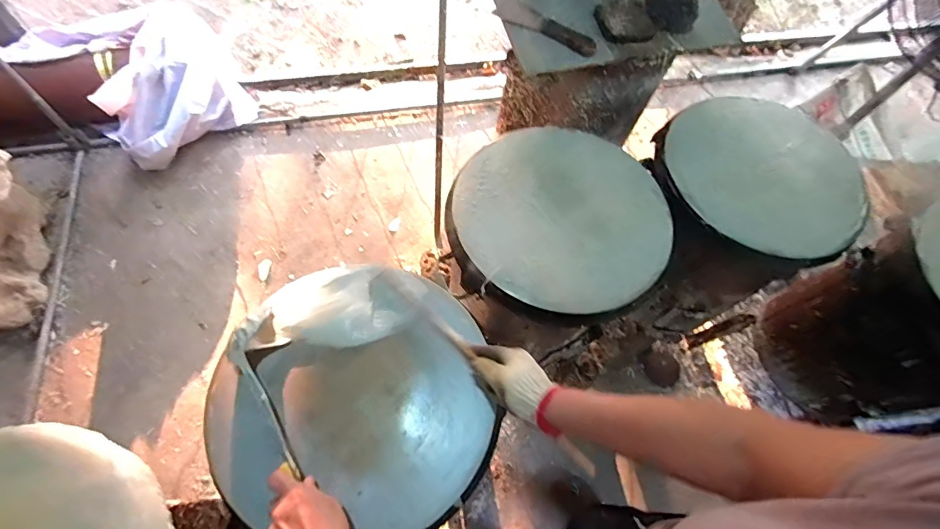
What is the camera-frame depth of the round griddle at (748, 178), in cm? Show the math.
Opposite edges: (665, 124), (864, 225)
Real span across the view ≈ 43.8 cm
Span in the image = sqrt((864 - 665)^2 + (225 - 124)^2) = 223 px
Focal length ≈ 440 px
Depth = focal length * real span / span in the image = 440 * 43.8 / 223 = 86.4 cm
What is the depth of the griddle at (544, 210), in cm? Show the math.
Opposite edges: (444, 221), (672, 221)
Real span across the view ≈ 40.8 cm
Span in the image = 672 - 444 = 228 px
Depth = focal length * real span / span in the image = 440 * 40.8 / 228 = 78.7 cm
